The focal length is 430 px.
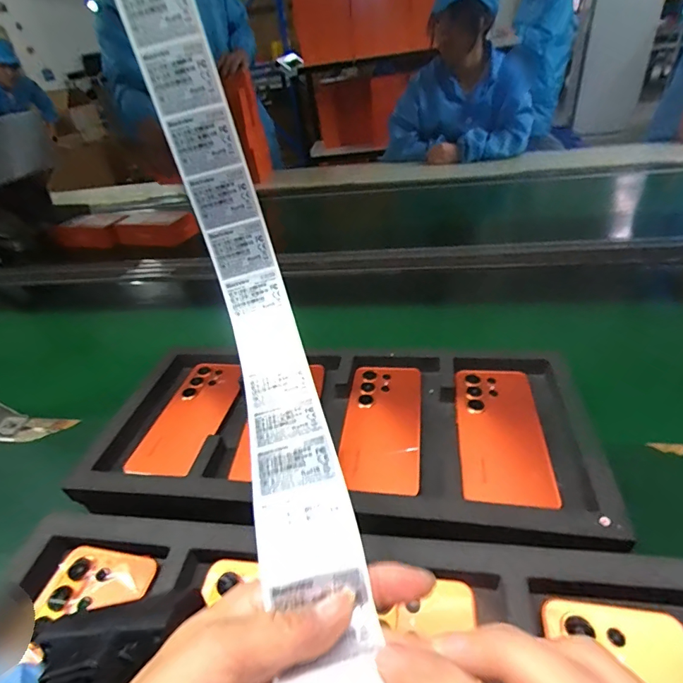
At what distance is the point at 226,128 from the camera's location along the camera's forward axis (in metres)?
0.280

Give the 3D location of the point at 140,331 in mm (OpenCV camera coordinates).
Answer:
(-545, -28, 1156)

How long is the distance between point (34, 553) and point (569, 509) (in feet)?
1.359

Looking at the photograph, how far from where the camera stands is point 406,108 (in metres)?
1.401

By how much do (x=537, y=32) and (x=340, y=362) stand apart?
2606 millimetres

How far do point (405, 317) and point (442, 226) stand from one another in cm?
110.8

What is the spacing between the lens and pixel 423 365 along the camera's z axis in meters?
0.495

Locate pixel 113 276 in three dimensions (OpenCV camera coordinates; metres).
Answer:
(-0.519, -0.149, 0.970)

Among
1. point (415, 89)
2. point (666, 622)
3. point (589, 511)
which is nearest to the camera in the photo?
point (666, 622)

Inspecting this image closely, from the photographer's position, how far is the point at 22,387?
114.2cm

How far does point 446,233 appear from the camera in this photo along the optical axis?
1738mm

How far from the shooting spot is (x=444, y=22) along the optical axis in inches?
49.34

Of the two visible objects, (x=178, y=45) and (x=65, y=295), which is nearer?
(x=178, y=45)

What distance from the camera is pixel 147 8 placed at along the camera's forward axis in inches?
9.76

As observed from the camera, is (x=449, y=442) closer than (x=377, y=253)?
Yes

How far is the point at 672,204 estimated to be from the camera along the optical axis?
4.478 ft

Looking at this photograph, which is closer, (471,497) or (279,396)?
(279,396)

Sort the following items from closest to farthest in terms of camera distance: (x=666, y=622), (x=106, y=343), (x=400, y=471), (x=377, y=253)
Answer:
(x=666, y=622) < (x=400, y=471) < (x=377, y=253) < (x=106, y=343)

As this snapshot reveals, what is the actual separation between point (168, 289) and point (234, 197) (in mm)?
849

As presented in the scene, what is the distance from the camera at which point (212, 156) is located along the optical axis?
287 mm

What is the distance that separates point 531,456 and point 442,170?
1.198m

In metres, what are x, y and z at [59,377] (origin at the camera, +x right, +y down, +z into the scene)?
(-0.778, 0.100, 1.174)

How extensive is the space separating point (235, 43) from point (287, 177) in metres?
0.454
